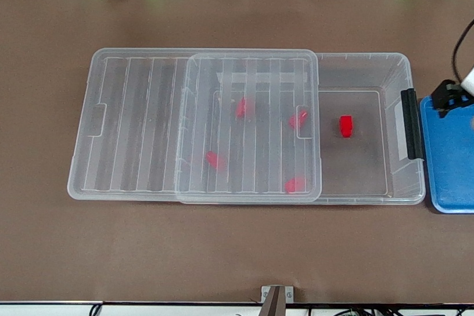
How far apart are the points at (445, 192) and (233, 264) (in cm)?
60.3
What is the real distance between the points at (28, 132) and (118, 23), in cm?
43.3
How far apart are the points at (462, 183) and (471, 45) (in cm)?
45.4
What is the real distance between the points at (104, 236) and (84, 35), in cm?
64.5
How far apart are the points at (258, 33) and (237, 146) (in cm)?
47.1
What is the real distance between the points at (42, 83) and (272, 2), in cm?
76.9
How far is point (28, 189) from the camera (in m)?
1.072
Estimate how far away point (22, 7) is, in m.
1.291
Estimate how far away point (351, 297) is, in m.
0.964
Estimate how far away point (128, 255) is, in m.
1.007
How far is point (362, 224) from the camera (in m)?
1.027
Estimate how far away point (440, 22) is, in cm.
124.7
